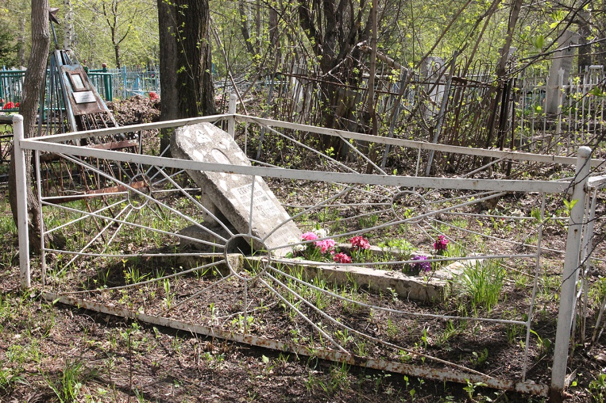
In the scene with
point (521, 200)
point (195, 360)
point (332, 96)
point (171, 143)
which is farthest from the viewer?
point (332, 96)

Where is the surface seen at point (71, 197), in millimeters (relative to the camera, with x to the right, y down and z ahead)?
(-1835, -31, 4426)

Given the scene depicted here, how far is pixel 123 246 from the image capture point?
4.61 metres

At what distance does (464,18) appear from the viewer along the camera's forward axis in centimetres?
869

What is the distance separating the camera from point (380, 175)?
2732 mm

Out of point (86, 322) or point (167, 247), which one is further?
point (167, 247)

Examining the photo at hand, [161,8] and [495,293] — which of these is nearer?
[495,293]

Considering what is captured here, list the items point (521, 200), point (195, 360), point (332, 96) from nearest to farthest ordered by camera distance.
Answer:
1. point (195, 360)
2. point (521, 200)
3. point (332, 96)

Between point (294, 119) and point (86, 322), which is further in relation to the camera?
point (294, 119)

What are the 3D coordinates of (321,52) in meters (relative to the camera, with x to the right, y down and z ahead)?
(0.26, -2.18, 8.17)

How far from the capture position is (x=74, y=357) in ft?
10.1

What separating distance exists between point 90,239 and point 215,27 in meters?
7.09

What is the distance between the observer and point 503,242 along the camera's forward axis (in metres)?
4.77

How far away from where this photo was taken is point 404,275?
12.1ft

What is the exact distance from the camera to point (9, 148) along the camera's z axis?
8.80 m

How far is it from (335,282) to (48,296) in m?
1.91

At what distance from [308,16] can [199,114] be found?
7.86ft

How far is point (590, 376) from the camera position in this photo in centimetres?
278

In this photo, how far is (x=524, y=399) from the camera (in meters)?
2.63

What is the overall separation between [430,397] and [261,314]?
117 cm

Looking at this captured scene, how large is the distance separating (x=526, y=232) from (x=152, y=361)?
3.51 m

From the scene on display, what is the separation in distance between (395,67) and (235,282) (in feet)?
18.5

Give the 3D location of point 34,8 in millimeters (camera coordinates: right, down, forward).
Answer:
(-2024, -1454, 4195)
